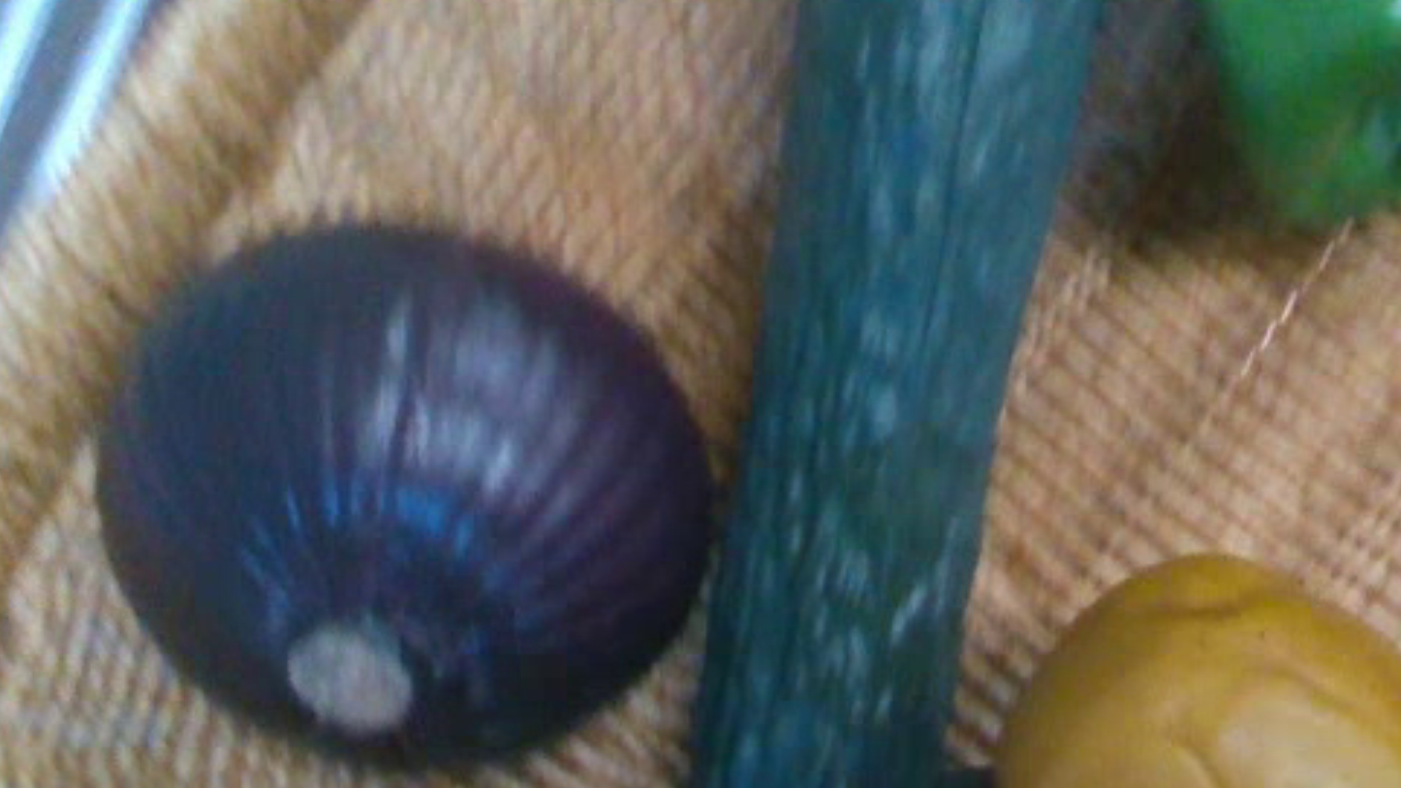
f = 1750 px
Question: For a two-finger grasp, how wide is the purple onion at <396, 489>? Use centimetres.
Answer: Somewhere near 7.7 cm.

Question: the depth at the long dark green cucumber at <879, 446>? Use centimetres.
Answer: 22.3 cm from the camera.

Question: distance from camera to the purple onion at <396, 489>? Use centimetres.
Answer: The camera is 21.2 cm from the purple onion at <396, 489>.

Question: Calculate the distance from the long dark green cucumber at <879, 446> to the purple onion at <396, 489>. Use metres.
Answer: Around 0.059 m.

